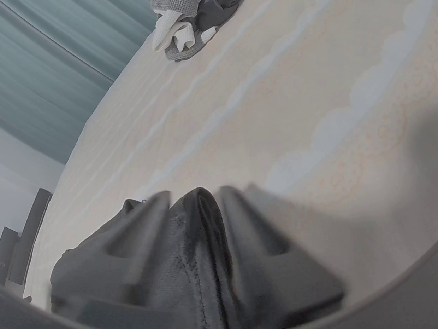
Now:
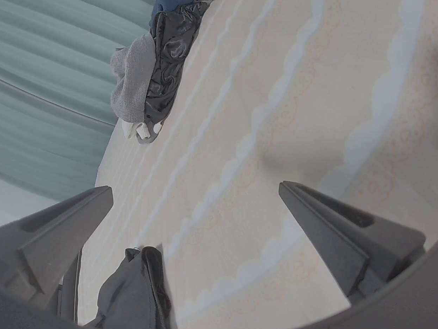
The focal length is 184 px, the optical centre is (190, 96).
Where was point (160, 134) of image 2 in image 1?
[213, 41]
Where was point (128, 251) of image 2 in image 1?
[129, 203]
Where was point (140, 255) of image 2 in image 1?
[179, 207]
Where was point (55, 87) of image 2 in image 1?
[63, 26]
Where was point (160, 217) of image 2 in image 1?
[223, 136]
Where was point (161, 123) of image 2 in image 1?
[215, 29]
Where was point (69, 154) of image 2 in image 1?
[61, 102]
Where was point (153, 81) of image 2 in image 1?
out of view
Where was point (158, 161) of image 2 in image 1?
[210, 66]
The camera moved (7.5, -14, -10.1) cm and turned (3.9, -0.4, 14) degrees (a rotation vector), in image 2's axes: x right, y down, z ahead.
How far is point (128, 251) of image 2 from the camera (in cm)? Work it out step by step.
In image 1: (129, 203)
Lens distortion: too large to triangulate
Depth by eye ≈ 23.2 cm
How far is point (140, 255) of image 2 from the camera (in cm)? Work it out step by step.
In image 1: (179, 207)
Lens distortion: too large to triangulate
Depth by eye ≈ 18.7 cm
